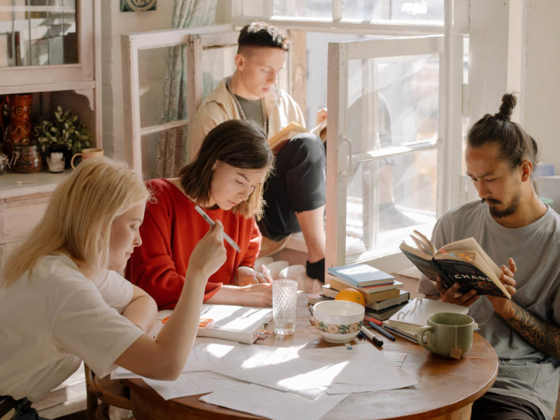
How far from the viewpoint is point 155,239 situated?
7.32ft

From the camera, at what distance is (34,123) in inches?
140

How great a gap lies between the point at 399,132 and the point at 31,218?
59.8 inches

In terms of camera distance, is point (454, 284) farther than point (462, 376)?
Yes

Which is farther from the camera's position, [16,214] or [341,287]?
[16,214]

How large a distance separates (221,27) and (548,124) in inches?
61.0

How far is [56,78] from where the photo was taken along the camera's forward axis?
3.25m

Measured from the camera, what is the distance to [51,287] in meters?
1.57

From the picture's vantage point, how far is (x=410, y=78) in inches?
119

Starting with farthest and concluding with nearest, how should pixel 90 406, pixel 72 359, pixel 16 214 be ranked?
1. pixel 16 214
2. pixel 90 406
3. pixel 72 359

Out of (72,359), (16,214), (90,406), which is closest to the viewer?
(72,359)

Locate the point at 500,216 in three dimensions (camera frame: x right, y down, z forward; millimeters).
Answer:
(632, 18, 2211)

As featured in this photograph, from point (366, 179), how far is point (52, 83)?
1388 millimetres

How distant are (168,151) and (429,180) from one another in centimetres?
121

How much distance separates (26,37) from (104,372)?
2021mm

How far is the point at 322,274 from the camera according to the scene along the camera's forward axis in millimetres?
3151

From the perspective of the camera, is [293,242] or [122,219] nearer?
[122,219]

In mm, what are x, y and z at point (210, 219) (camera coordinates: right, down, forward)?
(-198, 26, 2171)

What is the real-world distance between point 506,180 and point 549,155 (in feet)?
3.55

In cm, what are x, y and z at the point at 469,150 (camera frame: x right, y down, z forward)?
(54, -17, 221)

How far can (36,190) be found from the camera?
3063mm

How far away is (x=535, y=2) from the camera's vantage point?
3.04 metres

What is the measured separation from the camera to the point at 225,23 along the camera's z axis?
4.03m
